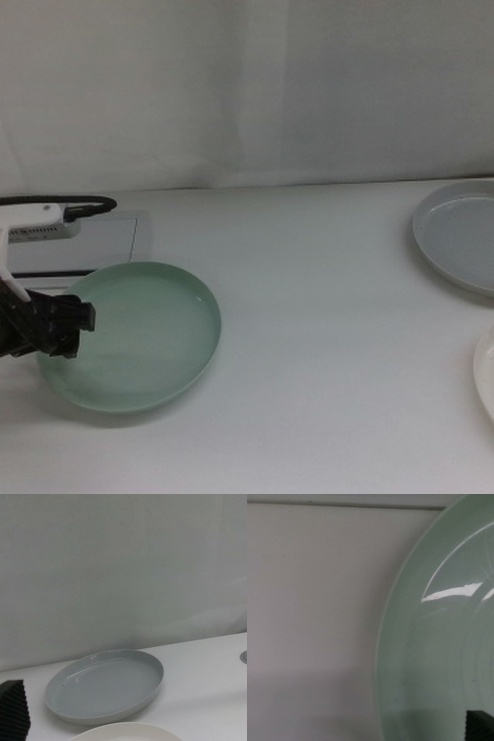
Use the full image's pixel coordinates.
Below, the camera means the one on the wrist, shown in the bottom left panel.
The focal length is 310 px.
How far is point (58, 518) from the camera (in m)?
0.532
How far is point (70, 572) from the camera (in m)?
0.565
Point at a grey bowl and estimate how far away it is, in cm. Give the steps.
Location: (105, 685)
Edge pixels: (44, 700), (163, 675)
Size in the image = sqrt((163 - 44)^2 + (700 - 675)^2) = 122 px
Physical size: about 18.2 cm
Distance = focal length * physical size / size in the image = 310 * 18.2 / 122 = 46.2 cm
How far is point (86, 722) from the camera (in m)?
0.405
